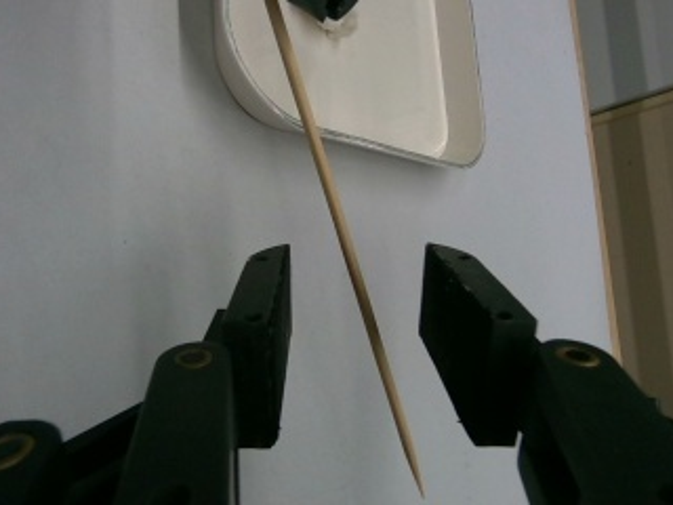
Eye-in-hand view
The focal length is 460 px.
Find which of point (650,379) and point (514,274) lies farther from the camera. Answer: point (650,379)
How far does the camera sit from point (411,66)? Answer: ~223 millimetres
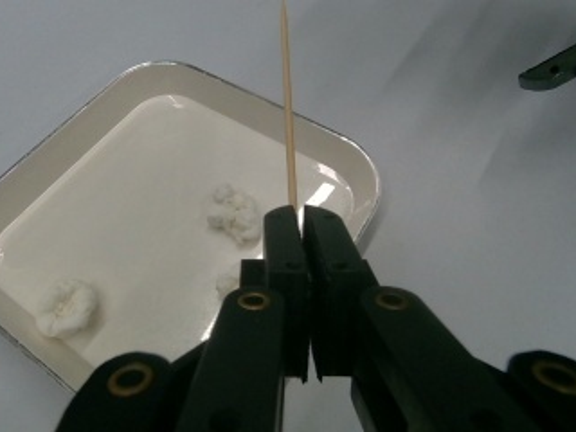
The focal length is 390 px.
Find which of point (553,69) and point (128,150) lies farther from the camera. Answer: point (128,150)
How far does the camera sit from point (209,299)? Answer: ~163 millimetres
